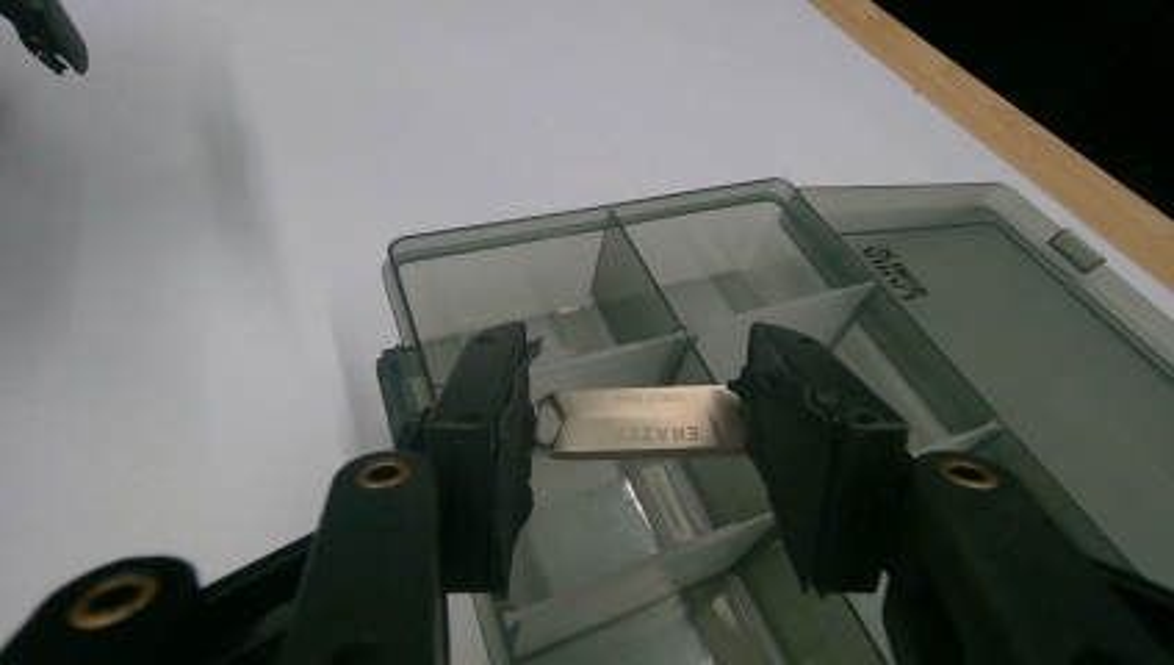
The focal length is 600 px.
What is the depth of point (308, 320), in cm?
19.0
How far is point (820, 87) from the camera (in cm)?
32.9
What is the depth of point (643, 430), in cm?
9.1
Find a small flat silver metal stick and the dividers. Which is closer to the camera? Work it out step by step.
Small flat silver metal stick: pixel (643, 417), depth: about 9.2 cm
Dividers: pixel (624, 286), depth: about 17.8 cm
Comparison: 9.2 < 17.8
Answer: small flat silver metal stick
